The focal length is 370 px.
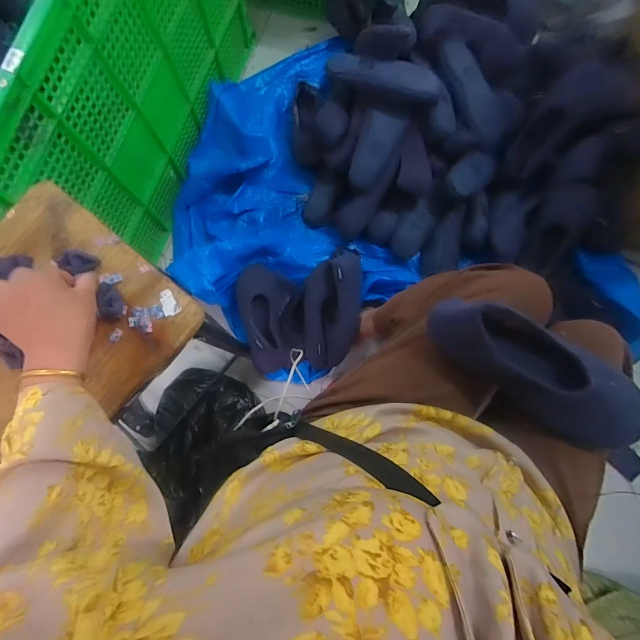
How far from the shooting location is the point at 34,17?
1.648 ft

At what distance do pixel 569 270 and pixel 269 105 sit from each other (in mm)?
909

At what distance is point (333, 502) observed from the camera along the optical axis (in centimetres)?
24.2

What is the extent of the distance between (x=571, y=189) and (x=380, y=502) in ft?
3.307

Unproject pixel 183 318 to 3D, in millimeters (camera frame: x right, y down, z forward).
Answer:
(-167, -2, 439)

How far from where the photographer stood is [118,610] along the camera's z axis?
0.567 feet

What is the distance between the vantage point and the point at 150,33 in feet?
2.394

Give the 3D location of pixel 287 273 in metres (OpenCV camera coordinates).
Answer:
(-0.086, -0.114, 0.926)

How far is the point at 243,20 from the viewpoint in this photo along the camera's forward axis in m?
1.029

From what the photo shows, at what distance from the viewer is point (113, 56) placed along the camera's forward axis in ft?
2.196

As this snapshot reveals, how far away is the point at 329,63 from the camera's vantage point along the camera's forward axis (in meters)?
0.854

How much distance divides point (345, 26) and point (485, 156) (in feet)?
1.780

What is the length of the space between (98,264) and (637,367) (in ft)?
4.168

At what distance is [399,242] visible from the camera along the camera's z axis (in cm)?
97.1

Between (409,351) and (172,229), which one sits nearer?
(409,351)

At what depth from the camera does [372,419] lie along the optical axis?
1.355 feet

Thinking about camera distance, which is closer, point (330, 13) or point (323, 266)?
point (323, 266)

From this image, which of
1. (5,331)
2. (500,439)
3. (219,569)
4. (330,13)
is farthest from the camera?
(330,13)

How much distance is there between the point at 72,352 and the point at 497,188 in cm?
100.2

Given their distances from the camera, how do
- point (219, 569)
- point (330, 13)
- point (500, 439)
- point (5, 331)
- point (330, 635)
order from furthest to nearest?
point (330, 13), point (500, 439), point (5, 331), point (219, 569), point (330, 635)

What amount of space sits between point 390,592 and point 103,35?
874mm

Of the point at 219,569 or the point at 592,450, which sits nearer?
the point at 219,569

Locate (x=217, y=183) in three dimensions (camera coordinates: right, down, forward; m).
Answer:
(-0.283, -0.370, 1.008)
